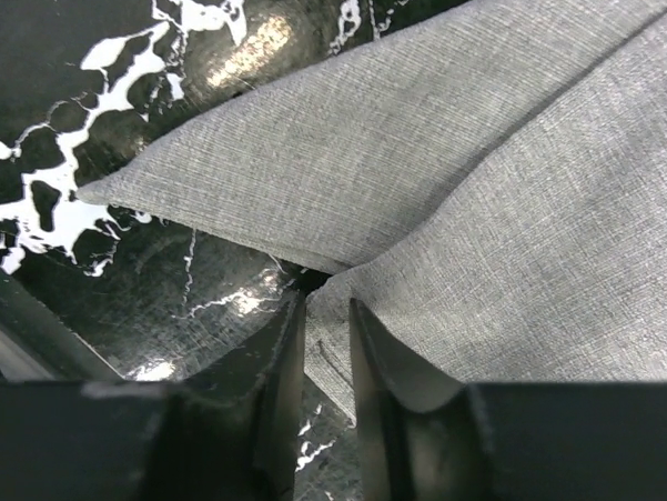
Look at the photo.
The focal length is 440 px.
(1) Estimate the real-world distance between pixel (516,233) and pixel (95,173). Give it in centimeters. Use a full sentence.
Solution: The vector from pixel (516,233) to pixel (95,173) has a length of 14.0 centimeters.
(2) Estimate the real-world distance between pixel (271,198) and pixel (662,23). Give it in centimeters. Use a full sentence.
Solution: The vector from pixel (271,198) to pixel (662,23) has a length of 12.1 centimeters.
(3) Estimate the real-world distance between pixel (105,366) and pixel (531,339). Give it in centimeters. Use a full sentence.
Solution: The vector from pixel (105,366) to pixel (531,339) has a length of 15.9 centimeters.
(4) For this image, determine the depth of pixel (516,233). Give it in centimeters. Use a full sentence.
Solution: Looking through the camera, pixel (516,233) is about 14.1 centimeters away.
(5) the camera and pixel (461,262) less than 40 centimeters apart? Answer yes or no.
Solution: Yes
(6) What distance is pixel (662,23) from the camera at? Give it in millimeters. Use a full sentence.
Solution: Measured from the camera, pixel (662,23) is 119 millimeters away.
